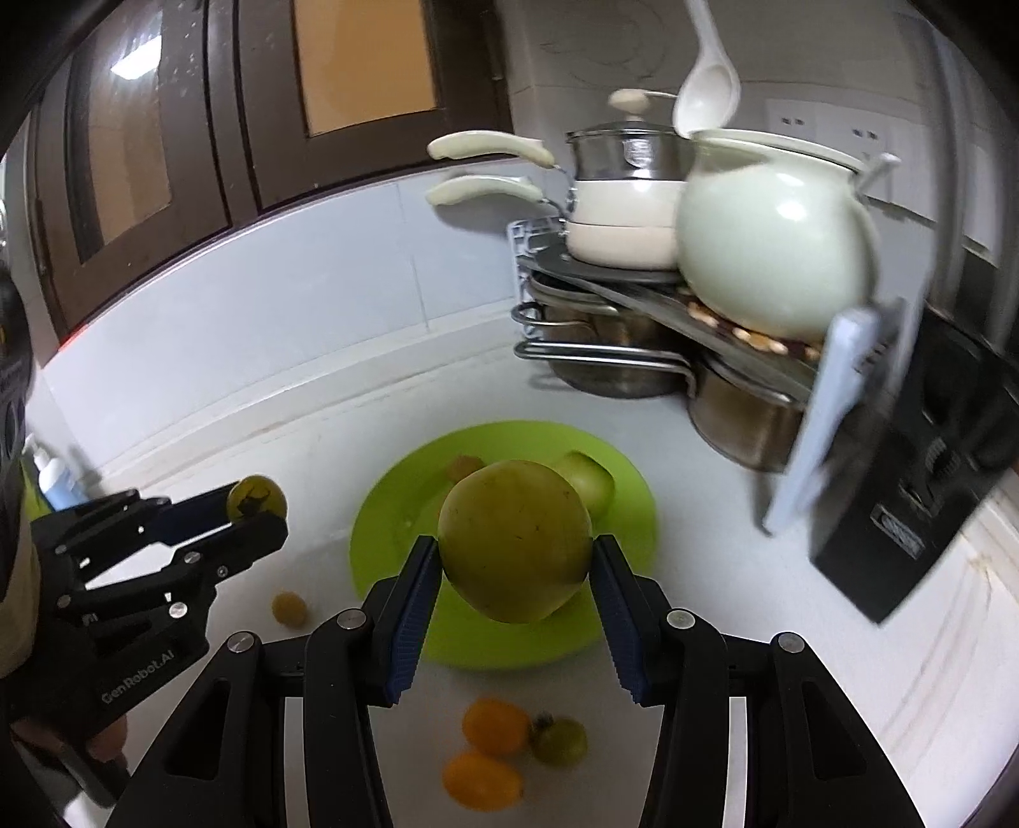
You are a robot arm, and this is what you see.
open gripper how much for the large yellow-green fruit @ (514, 527)? roughly 1.8 in
Tell me the distance from the camera to the lime-green plate @ (401, 507). roughly 11.7 in
Say the depth of the large yellow-green fruit @ (514, 527). roughly 4.1 in
